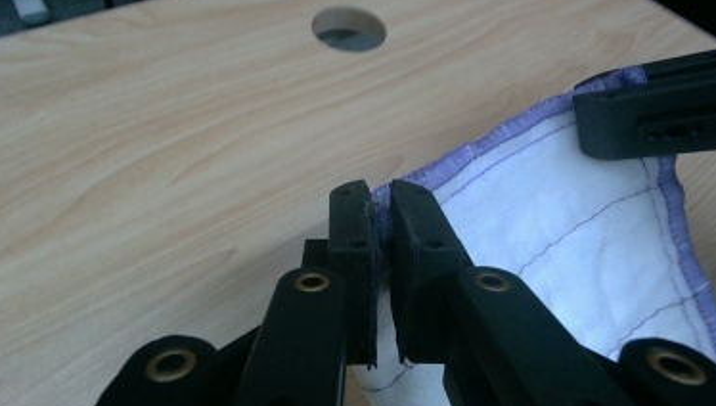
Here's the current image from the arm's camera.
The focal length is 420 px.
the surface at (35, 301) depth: 155 mm.
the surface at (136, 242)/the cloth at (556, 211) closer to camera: The cloth at (556, 211).
